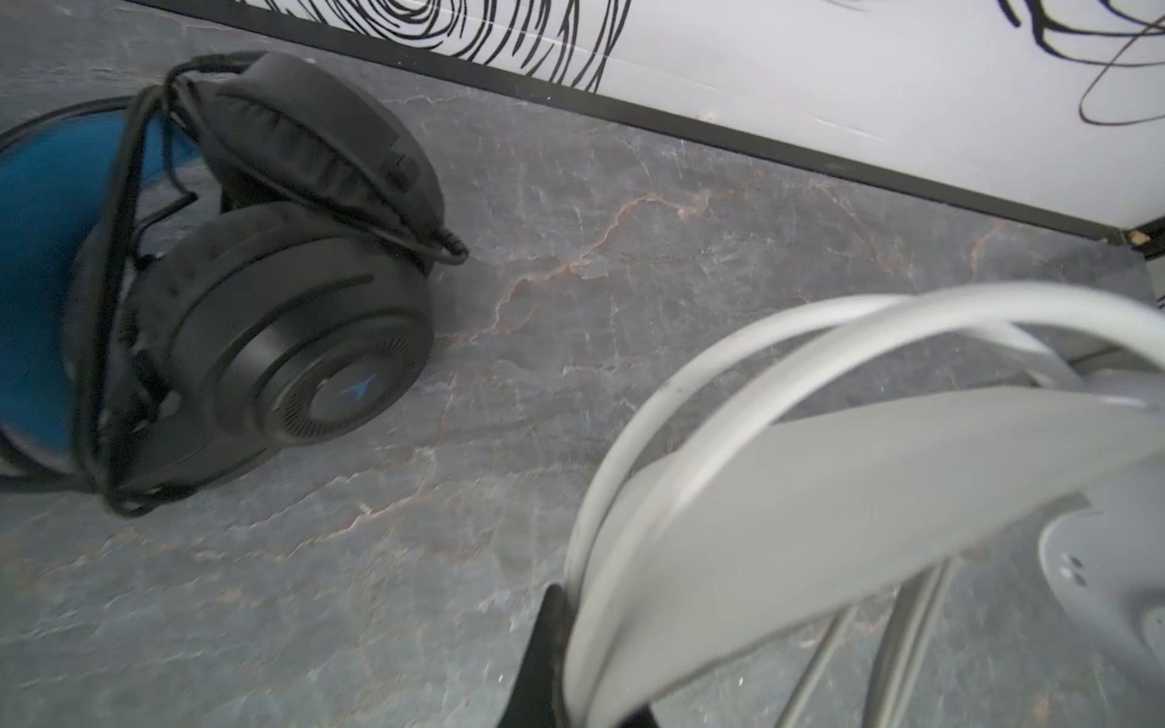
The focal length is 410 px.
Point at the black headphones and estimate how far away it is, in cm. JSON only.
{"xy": [264, 340], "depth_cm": 13.3}
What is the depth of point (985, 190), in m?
0.399
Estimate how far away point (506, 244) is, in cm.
26.2
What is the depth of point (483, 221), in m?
0.262
